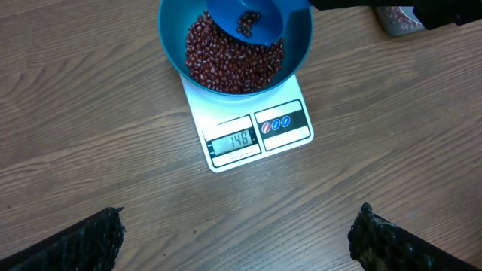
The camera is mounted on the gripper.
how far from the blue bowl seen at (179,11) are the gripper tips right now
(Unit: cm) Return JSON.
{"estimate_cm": 27.9}
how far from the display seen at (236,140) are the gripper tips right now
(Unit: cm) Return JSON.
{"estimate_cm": 24.0}
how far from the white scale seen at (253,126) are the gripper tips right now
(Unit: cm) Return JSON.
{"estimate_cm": 24.6}
